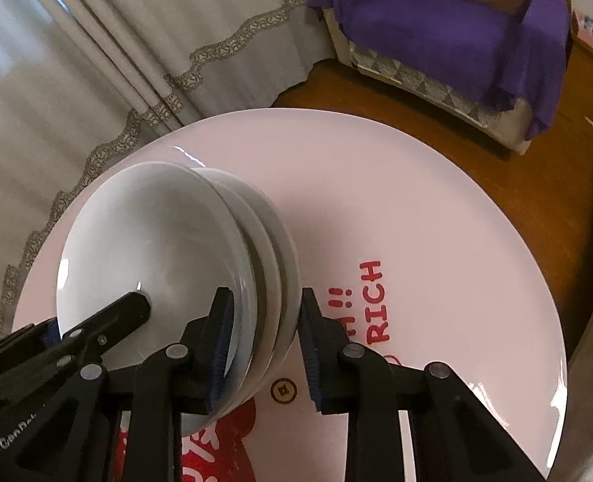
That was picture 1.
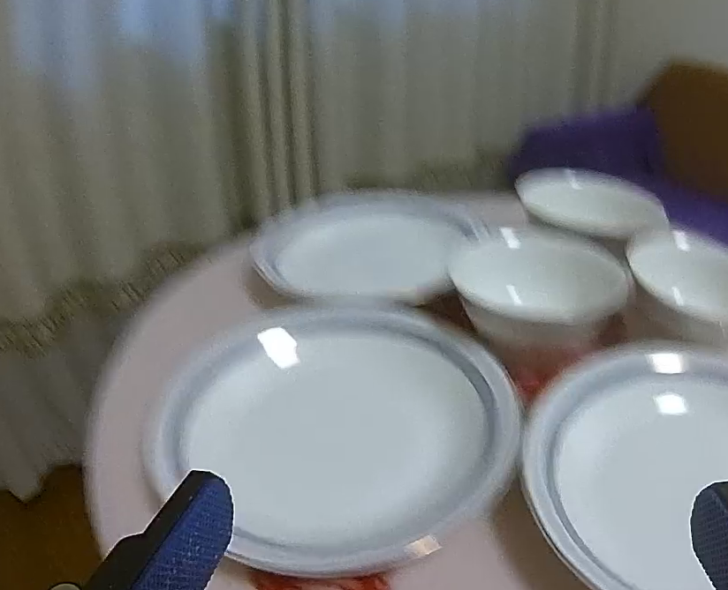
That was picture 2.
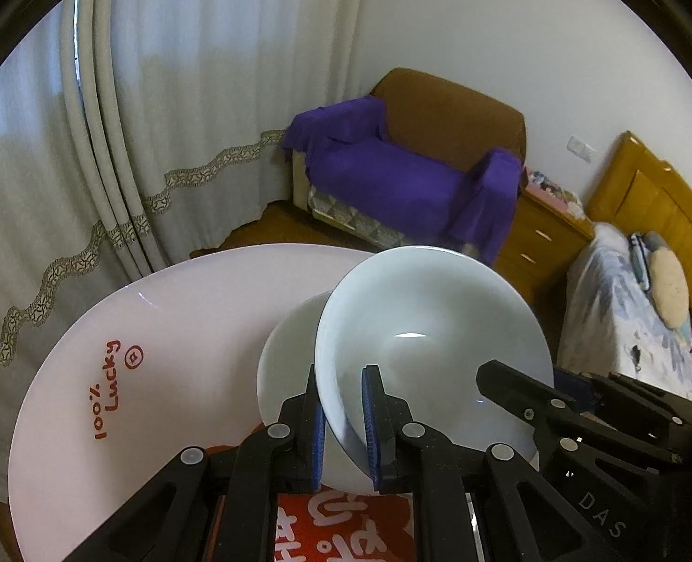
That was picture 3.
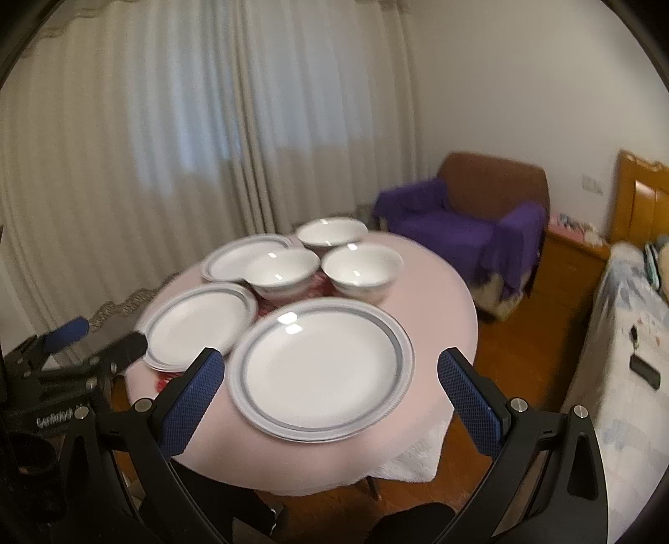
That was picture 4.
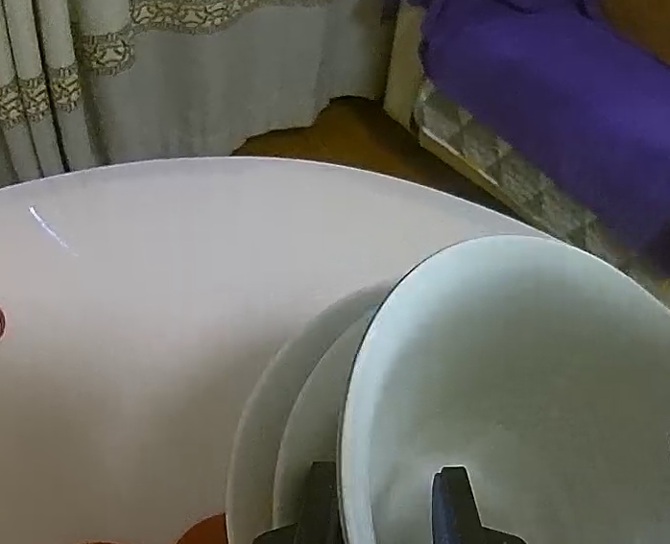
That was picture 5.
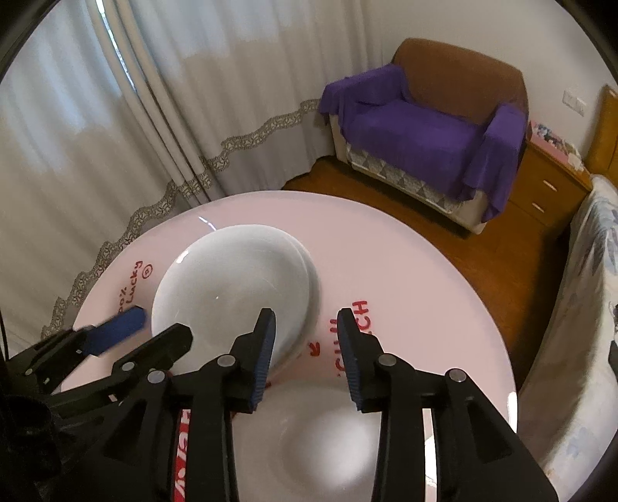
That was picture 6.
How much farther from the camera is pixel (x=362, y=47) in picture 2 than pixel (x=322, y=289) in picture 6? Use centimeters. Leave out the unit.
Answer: 93
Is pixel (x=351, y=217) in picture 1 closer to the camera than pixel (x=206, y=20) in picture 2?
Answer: yes
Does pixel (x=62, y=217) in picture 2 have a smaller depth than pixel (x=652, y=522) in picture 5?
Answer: no
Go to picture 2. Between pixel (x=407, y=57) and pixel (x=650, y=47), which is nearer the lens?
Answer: pixel (x=407, y=57)
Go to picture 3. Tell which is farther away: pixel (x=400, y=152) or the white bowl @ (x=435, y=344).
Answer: pixel (x=400, y=152)
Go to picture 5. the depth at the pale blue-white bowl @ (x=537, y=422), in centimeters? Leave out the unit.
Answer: 16
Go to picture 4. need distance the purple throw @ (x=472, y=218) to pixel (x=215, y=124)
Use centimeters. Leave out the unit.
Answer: 139
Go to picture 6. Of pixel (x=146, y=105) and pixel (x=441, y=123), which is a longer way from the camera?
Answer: pixel (x=441, y=123)
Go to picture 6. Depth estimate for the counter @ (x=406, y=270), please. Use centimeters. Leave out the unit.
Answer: 18
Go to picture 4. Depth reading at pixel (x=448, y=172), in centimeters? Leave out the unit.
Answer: 139
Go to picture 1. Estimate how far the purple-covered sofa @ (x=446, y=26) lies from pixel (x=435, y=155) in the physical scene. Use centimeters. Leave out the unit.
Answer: 80
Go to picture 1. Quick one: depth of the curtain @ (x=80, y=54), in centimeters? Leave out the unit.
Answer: 47
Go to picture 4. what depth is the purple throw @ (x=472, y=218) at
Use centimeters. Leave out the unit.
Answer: 128
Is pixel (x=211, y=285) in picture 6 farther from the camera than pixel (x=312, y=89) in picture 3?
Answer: no
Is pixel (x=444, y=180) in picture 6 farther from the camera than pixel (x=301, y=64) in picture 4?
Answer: no
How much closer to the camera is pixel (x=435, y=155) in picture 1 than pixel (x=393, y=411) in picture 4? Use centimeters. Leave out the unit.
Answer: 3
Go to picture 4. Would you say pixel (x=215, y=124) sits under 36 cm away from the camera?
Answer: no
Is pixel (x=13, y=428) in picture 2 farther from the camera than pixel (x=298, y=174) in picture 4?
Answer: no
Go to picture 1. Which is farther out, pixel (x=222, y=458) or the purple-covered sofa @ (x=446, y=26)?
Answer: purple-covered sofa @ (x=446, y=26)
